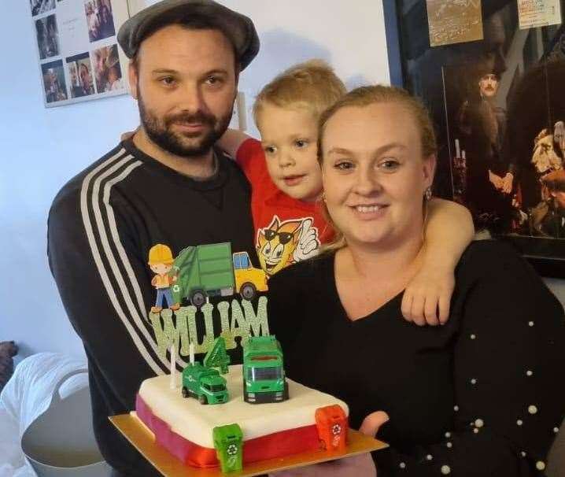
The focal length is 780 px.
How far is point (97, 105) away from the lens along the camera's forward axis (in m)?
2.00

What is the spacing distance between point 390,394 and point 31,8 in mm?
1691

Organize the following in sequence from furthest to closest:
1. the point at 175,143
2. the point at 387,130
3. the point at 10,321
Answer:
the point at 10,321 > the point at 175,143 > the point at 387,130

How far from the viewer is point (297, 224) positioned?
45.6 inches

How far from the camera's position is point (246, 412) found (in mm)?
838

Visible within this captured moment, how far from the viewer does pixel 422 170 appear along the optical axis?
1006mm

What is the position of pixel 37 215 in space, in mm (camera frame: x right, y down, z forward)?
(-749, -71, 2375)

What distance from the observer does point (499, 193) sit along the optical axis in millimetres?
1225

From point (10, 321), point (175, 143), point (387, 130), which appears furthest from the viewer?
point (10, 321)

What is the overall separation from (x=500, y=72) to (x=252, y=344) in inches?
23.4

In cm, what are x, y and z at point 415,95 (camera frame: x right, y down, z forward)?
(22, -24, 130)

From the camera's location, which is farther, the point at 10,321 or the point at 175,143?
the point at 10,321

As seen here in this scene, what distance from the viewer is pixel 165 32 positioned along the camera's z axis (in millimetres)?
1140

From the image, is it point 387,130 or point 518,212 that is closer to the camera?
point 387,130

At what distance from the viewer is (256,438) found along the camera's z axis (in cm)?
81

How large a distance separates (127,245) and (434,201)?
1.45 feet

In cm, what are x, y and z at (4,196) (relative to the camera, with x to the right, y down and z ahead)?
(-91, -14, 253)

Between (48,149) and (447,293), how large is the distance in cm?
160

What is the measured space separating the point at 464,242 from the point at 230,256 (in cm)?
34

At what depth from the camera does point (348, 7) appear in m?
1.36

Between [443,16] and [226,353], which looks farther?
[443,16]

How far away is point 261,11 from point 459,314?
0.81 meters

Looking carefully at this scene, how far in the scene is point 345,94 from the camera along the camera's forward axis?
1097mm
